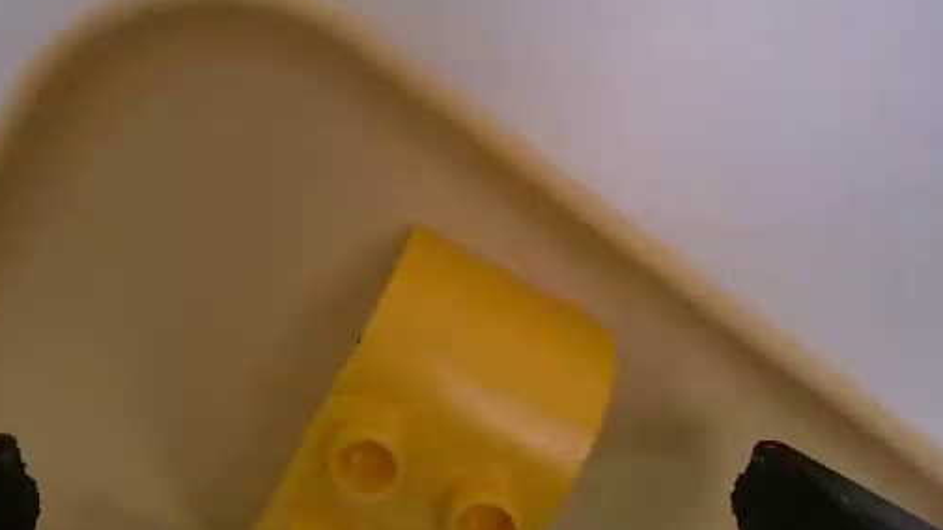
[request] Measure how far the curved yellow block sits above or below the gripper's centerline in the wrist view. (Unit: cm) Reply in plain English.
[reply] Around 0.9 cm up, I think.
